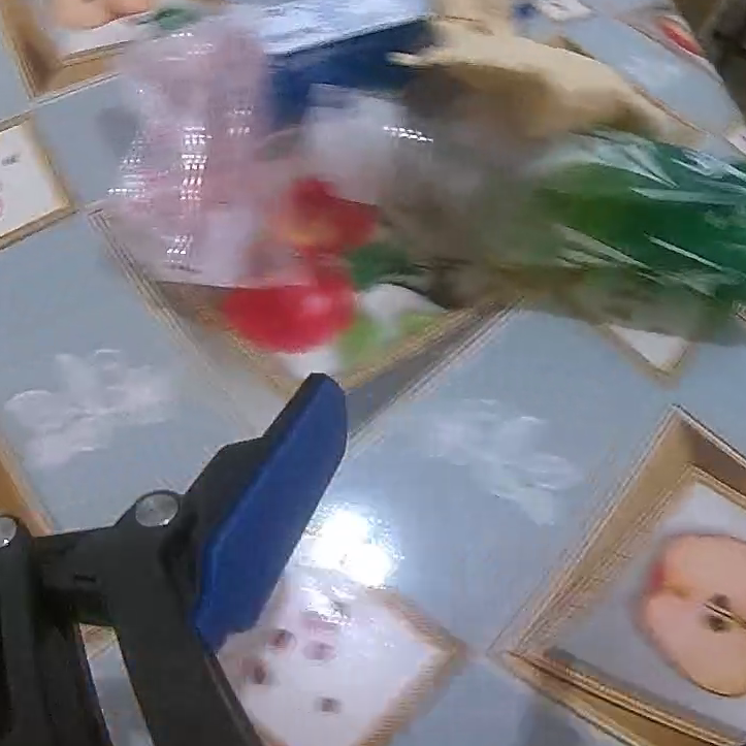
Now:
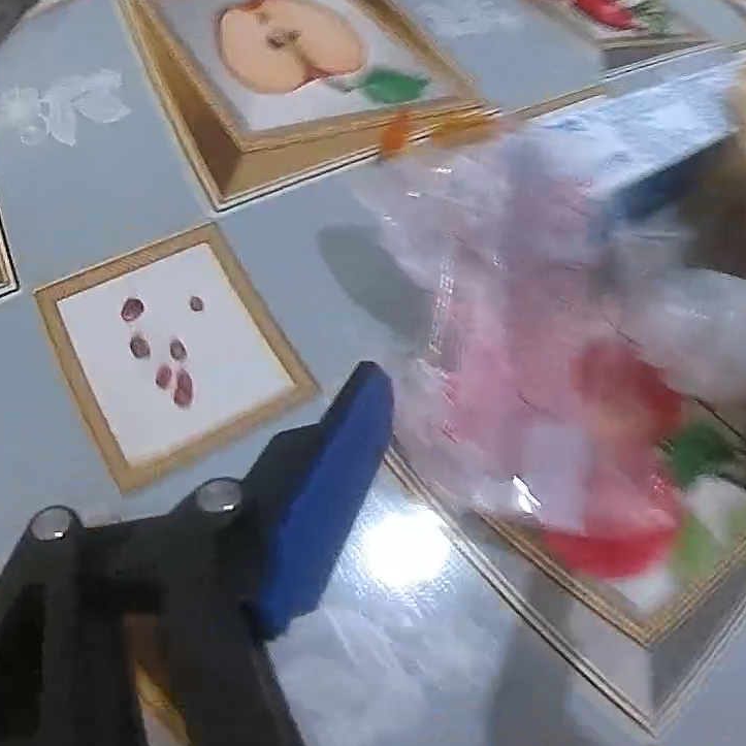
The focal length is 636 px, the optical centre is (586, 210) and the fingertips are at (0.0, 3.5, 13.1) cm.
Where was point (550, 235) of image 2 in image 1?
[234, 81]
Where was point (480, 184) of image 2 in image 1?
[188, 50]
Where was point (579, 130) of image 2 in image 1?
[281, 14]
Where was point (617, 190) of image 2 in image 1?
[297, 50]
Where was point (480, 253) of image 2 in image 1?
[182, 93]
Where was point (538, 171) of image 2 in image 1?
[232, 37]
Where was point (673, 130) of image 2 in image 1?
[368, 13]
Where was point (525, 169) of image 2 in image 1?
[224, 39]
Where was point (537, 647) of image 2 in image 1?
[207, 397]
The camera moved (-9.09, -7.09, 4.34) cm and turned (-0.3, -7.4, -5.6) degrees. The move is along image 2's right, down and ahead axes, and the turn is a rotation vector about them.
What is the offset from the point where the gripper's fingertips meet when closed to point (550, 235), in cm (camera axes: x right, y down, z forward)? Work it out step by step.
Same point in image 1: (234, 81)
Lens distortion: too large to triangulate
Depth ≈ 18.5 cm
Right of the camera = (x - centre x) * depth / focal length = (550 - 586) * 18.5 / 636 = -1.0 cm
Down from the camera = (y - centre y) * depth / focal length = (235 - 210) * 18.5 / 636 = 0.7 cm
From the fingertips = (right, down, depth) - fingertips = (-1.0, 0.7, 18.5) - (0.0, 3.5, 13.1) = (-1.0, -2.8, 5.4) cm
Between the fingers? no
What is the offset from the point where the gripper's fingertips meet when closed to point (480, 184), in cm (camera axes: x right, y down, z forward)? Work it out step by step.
Same point in image 1: (188, 50)
Lens distortion: too large to triangulate
Depth ≈ 18.2 cm
Right of the camera = (x - centre x) * depth / focal length = (480 - 586) * 18.2 / 636 = -3.0 cm
Down from the camera = (y - centre y) * depth / focal length = (184 - 210) * 18.2 / 636 = -0.7 cm
From the fingertips = (right, down, depth) - fingertips = (-3.0, -0.7, 18.2) - (0.0, 3.5, 13.1) = (-3.0, -4.2, 5.1) cm
Between the fingers? no
